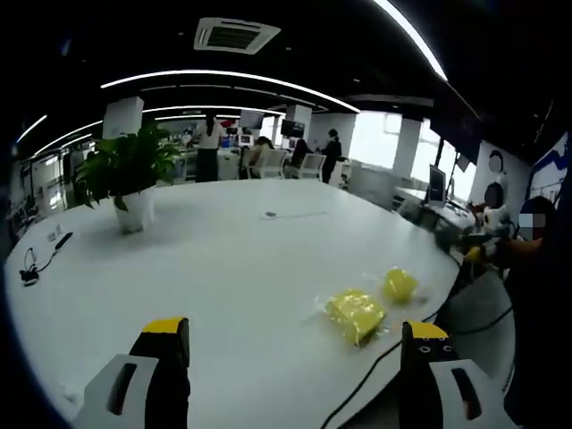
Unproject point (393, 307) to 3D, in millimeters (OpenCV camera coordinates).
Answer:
(203, 152, 336)

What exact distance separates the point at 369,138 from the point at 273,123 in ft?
10.846

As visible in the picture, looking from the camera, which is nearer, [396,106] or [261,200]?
[261,200]

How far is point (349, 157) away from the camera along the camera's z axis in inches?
215.95

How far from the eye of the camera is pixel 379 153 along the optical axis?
4.622 meters

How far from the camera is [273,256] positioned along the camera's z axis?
444 mm

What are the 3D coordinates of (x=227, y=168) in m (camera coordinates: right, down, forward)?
(-1.154, -1.101, 2.887)

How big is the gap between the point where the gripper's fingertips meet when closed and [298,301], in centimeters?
21.8

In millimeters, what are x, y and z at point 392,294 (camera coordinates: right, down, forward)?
(201, 126, 344)

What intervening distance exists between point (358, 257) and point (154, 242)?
1.838ft

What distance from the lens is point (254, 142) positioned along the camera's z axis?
334.7cm

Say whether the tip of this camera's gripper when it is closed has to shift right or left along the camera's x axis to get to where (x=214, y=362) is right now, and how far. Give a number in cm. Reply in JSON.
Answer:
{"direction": "left", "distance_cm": 10.7}

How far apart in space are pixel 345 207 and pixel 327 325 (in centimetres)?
69.1

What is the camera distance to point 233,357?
210 mm

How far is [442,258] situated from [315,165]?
2926 millimetres

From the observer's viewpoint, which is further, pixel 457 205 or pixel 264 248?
pixel 457 205

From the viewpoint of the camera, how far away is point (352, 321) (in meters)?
0.255

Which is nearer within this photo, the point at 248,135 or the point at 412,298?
the point at 412,298

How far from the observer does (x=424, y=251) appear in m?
0.596

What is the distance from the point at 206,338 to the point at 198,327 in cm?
2.3

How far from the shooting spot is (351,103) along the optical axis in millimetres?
4438

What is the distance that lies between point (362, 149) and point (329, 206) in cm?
516.2

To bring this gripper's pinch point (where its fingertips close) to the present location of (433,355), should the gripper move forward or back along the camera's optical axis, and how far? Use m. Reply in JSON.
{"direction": "back", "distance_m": 0.066}

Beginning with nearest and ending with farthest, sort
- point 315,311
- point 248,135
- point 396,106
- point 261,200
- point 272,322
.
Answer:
point 272,322 < point 315,311 < point 261,200 < point 248,135 < point 396,106

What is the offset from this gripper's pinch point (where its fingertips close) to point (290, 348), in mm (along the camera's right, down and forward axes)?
(-7, 116, 116)

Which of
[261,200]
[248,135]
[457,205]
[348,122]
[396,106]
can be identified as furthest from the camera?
[348,122]

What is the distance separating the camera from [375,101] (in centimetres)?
380.4
